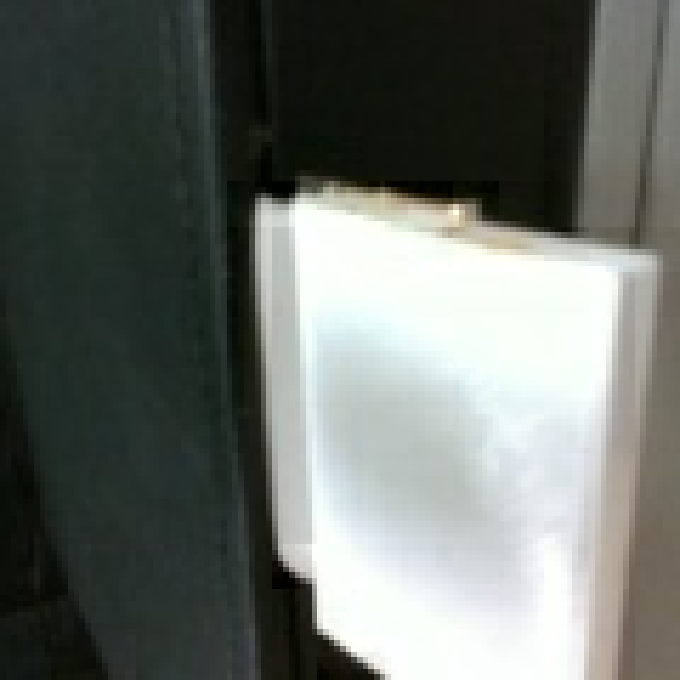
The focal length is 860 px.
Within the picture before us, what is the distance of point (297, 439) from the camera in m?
0.086

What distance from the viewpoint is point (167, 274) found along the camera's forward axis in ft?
0.313

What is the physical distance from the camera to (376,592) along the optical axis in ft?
0.256

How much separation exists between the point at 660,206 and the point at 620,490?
0.200 ft

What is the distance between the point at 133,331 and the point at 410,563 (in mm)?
56

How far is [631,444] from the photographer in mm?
57

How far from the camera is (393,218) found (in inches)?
2.58

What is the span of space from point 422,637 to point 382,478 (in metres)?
0.015

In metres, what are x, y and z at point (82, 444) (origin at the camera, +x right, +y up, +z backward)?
(-0.055, -0.015, -0.168)

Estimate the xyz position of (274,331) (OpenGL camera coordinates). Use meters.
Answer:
(-0.009, 0.003, -0.084)

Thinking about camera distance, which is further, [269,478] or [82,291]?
[82,291]

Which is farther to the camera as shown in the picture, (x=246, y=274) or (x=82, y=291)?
(x=82, y=291)

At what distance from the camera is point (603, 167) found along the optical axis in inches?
4.02

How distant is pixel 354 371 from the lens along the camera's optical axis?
71 millimetres

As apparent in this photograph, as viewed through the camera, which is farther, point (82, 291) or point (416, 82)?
point (82, 291)

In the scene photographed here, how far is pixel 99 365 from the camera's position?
0.136 m

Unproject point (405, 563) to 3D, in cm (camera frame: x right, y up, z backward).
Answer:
(0.3, -1.7, -7.4)

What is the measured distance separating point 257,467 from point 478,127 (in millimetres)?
43

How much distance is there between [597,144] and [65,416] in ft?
0.410

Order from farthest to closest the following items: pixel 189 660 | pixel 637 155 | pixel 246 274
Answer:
pixel 189 660
pixel 637 155
pixel 246 274

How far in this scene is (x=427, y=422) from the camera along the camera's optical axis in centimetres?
6.7

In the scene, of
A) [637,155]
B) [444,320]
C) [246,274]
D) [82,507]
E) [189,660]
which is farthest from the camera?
[82,507]

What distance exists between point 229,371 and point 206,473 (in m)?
0.017
